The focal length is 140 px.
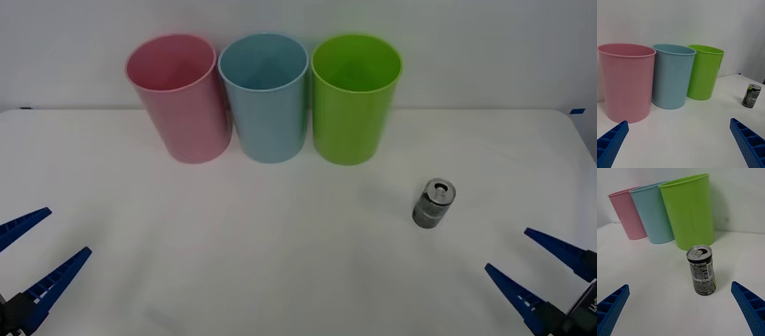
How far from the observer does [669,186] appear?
37.5cm

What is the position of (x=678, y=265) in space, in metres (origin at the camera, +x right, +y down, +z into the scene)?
(-0.007, 0.041, 0.426)

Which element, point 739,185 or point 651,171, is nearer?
point 739,185

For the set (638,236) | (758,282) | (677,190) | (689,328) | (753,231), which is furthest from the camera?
(638,236)

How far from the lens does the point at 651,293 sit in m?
0.350

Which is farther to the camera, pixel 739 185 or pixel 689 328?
pixel 739 185

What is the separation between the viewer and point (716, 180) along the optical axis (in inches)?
18.11

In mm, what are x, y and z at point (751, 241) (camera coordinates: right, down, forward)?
(230, -34, 451)

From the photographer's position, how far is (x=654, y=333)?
0.860ft

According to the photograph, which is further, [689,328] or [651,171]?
[651,171]

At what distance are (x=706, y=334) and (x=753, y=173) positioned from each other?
43.8 centimetres

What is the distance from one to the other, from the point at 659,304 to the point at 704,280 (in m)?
0.119

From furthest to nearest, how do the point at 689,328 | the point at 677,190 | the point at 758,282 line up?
the point at 677,190, the point at 758,282, the point at 689,328

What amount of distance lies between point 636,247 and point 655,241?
97 mm

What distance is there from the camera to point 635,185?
68.3 centimetres

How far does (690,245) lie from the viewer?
47.0cm

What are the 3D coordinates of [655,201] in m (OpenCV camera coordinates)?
(-0.091, -0.179, 0.479)

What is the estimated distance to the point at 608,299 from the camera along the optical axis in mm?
116

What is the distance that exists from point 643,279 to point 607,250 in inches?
13.67

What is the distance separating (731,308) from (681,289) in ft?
0.399

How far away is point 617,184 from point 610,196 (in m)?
0.255

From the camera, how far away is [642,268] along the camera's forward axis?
45.5 centimetres

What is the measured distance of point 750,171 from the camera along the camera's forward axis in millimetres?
397
